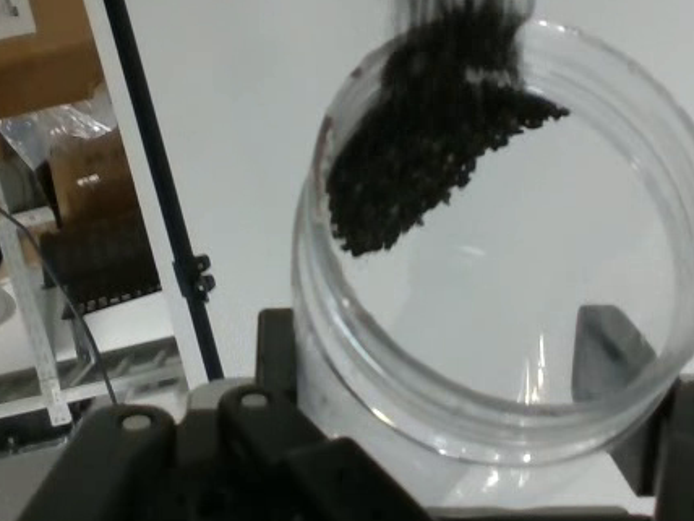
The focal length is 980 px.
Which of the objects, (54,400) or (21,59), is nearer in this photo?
(21,59)

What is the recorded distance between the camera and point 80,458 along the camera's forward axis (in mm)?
127

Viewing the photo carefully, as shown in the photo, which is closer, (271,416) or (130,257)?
(271,416)

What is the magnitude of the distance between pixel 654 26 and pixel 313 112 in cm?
29.6

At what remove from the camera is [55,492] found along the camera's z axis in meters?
0.119

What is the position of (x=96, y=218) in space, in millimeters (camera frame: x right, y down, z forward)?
(-462, -78, 1786)

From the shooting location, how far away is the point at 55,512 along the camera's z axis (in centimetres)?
11.5

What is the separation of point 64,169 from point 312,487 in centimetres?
173.7

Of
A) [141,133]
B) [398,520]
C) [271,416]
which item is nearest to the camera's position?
[398,520]

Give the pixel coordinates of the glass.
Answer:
[535,250]

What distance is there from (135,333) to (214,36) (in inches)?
111.90

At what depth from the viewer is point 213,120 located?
35.41 inches

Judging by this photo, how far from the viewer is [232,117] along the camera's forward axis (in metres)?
0.897

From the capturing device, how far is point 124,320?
359.2 centimetres

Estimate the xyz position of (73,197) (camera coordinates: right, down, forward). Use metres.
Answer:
(-0.501, -0.116, 1.775)

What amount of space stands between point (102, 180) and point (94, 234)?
10.0 centimetres

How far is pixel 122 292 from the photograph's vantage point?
5.877 ft

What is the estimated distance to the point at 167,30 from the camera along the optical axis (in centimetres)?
88.1
